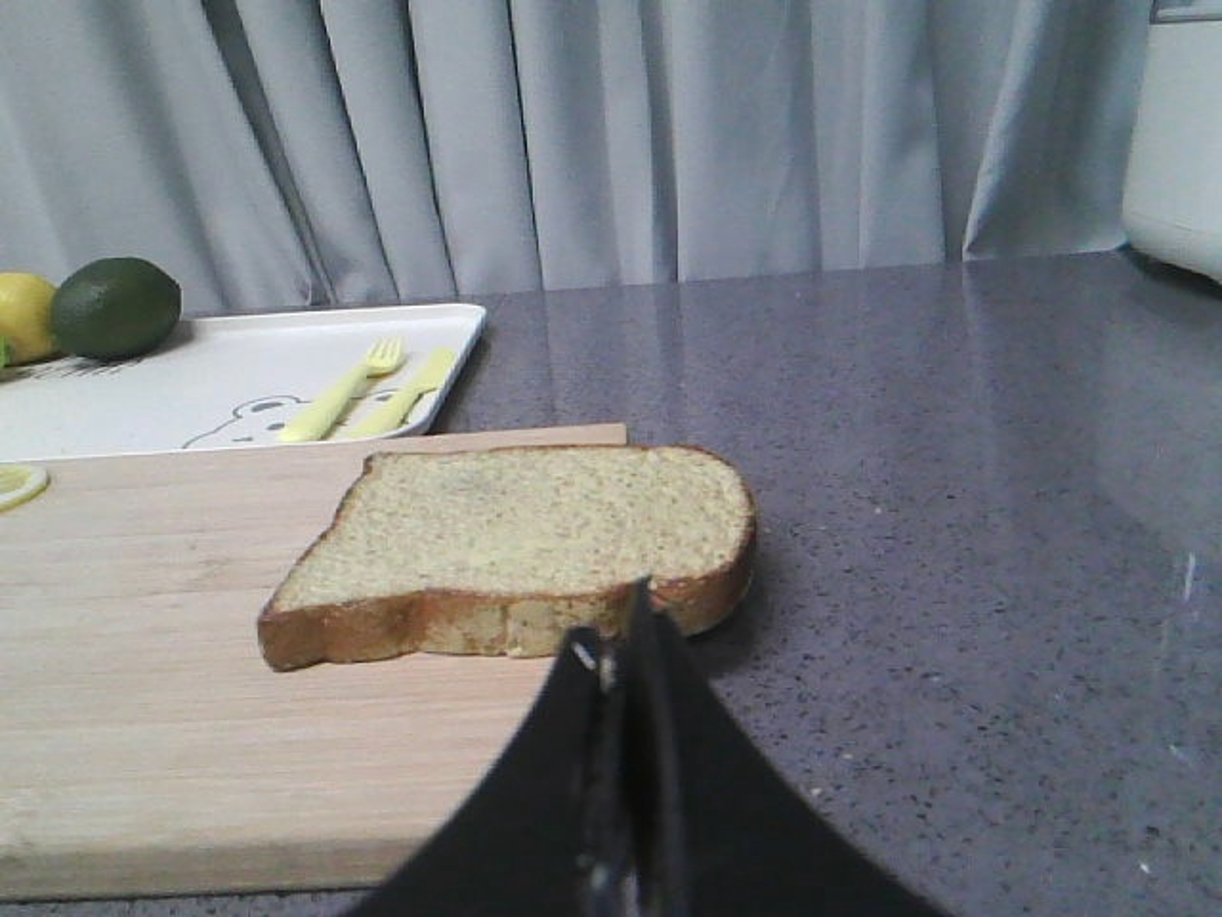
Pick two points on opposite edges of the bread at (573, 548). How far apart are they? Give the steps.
True size ≈ 14.0 cm
Endpoints: (294, 563), (754, 539)
Size in pixels = √((754 − 294)² + (563 − 539)²) = 461 px
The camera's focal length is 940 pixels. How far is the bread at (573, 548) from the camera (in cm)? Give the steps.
Depth = focal length × true size ÷ size in pixels = 940 × 14.0 ÷ 461 = 28.5 cm
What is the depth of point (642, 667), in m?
0.099
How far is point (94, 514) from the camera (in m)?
0.377
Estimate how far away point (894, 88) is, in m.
0.681
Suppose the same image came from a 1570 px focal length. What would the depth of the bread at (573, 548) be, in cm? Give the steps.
Depth = focal length × true size ÷ size in pixels = 1570 × 14.0 ÷ 461 = 47.7 cm
